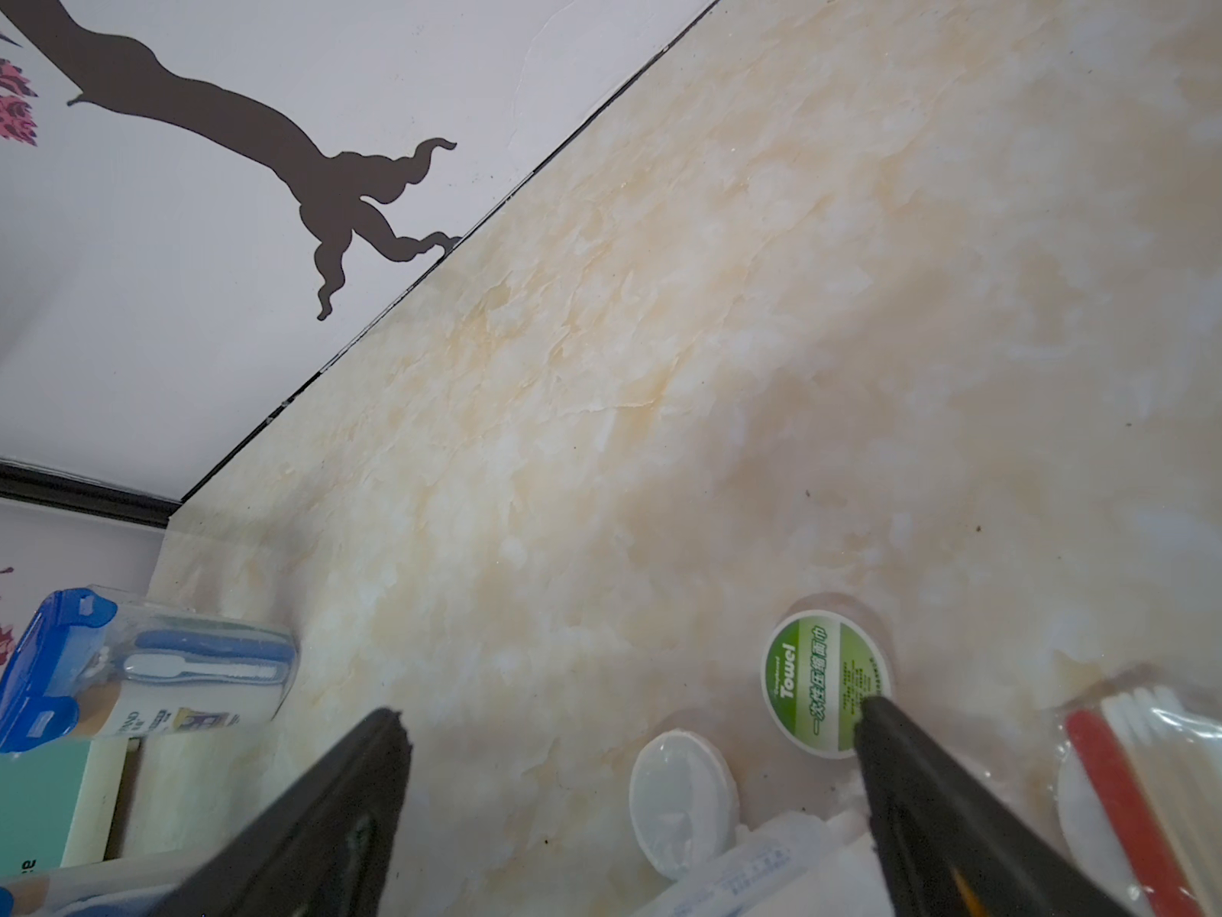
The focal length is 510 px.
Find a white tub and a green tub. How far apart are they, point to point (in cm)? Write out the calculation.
White tub: at (680, 803), depth: about 20.4 cm
Green tub: at (826, 682), depth: about 19.4 cm
Offset across the image: about 7.3 cm
Depth offset = 20.4 - 19.4 = 1.0 cm
Straight-line distance = sqrt(offset across the image^2 + depth offset^2) = sqrt(7.3^2 + 1.0^2) = 7.4 cm
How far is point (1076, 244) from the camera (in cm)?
20.3
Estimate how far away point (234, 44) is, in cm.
39.2
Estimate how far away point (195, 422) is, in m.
0.660
